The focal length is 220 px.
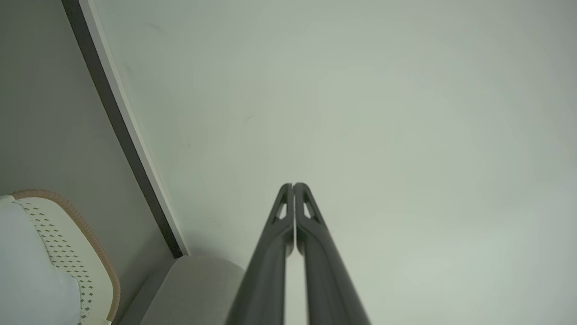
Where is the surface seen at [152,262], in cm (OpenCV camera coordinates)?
(-46.3, 30.6, 72.5)

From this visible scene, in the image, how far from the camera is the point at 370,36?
18.10 inches

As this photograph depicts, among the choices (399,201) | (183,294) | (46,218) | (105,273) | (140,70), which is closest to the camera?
(46,218)

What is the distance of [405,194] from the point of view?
667 mm

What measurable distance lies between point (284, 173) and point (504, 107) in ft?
1.913

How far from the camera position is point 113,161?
1.927 feet

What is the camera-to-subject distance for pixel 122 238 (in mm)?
612

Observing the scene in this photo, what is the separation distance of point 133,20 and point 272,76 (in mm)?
320

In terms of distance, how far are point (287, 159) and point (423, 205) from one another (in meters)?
0.456

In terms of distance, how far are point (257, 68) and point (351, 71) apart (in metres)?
0.215

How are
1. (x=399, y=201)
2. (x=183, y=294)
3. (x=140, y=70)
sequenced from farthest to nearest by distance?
(x=399, y=201), (x=183, y=294), (x=140, y=70)

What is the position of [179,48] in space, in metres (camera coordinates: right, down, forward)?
(-0.247, -0.277, 0.481)

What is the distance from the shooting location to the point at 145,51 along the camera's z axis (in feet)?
1.592

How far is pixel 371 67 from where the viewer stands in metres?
0.491

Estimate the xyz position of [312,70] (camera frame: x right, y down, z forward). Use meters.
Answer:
(0.054, -0.233, 0.498)

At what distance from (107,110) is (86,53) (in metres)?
0.138

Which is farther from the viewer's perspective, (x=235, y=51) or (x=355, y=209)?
(x=355, y=209)

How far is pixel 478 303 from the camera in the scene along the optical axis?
3.139 ft

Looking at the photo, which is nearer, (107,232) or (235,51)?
(235,51)

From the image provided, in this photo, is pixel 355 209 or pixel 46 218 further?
pixel 355 209

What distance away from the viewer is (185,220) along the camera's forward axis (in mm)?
755

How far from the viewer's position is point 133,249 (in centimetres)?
65.4

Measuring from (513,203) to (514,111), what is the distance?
321 mm
